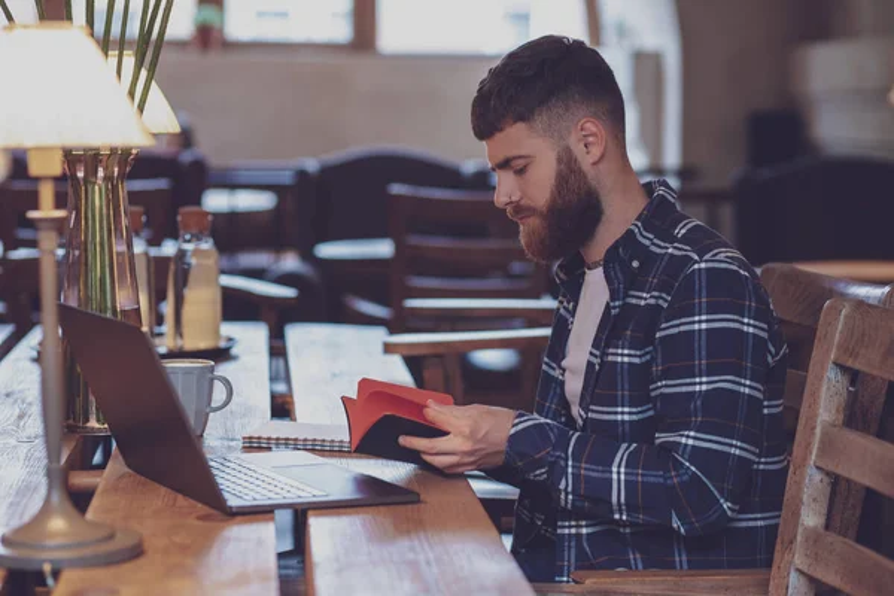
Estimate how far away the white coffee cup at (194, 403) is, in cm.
255.7
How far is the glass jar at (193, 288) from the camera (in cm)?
342.8
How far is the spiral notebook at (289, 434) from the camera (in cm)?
256.0
